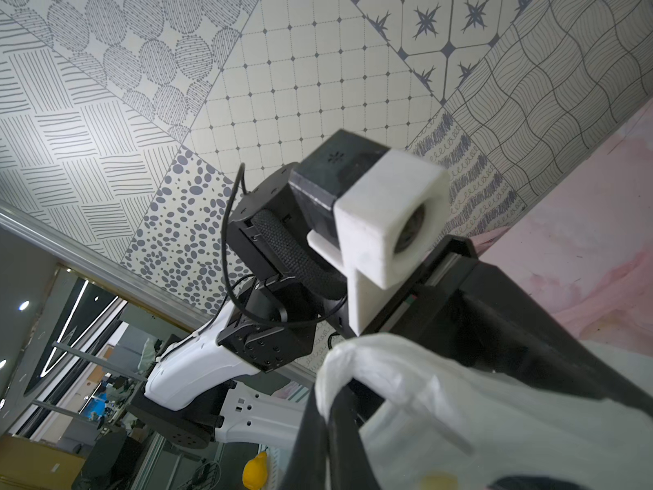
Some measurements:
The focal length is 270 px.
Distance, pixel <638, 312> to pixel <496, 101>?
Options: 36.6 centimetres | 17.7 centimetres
36.6 centimetres

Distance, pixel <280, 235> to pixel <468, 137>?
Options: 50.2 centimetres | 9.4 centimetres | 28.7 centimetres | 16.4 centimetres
50.2 centimetres

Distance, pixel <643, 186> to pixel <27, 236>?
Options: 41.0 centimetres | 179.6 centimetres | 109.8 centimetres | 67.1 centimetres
109.8 centimetres

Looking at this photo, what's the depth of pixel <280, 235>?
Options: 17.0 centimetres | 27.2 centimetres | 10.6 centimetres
17.0 centimetres

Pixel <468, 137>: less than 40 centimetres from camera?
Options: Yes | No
No

